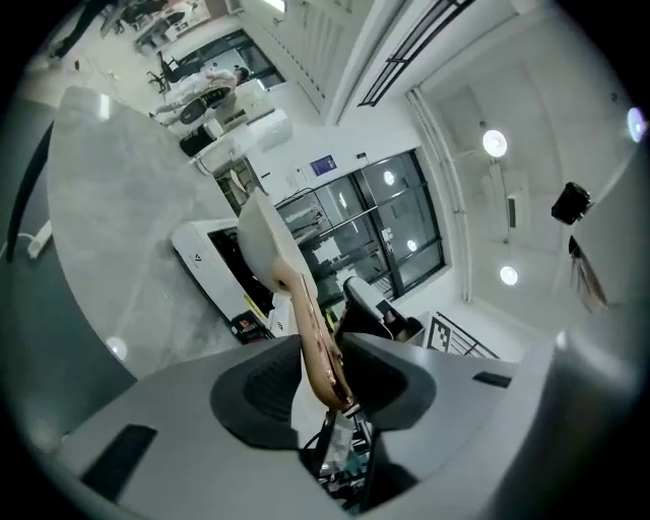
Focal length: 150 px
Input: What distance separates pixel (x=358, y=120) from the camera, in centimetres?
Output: 232.4 cm
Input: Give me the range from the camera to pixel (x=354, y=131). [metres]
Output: 2.383 m
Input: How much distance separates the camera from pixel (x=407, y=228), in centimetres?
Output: 335.2 cm
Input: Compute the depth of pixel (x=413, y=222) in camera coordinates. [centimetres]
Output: 335.0 cm
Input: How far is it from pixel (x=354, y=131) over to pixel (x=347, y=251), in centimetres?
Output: 242.0 cm
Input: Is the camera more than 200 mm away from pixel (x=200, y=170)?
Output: Yes
